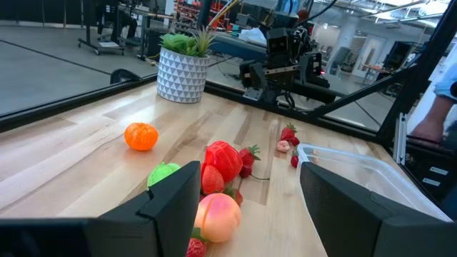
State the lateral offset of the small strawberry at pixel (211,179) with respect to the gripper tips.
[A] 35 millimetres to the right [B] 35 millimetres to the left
[B] 35 millimetres to the left
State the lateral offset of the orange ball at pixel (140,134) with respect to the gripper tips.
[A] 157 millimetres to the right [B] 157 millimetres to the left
[B] 157 millimetres to the left
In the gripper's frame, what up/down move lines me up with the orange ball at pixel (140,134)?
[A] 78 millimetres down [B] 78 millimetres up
[A] 78 millimetres down
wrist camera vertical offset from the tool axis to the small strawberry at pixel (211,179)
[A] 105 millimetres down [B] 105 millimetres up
[A] 105 millimetres down
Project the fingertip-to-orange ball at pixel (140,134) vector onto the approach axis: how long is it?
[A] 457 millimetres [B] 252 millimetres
[B] 252 millimetres
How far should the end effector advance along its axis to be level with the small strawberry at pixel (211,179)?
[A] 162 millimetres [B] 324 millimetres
[A] 162 millimetres
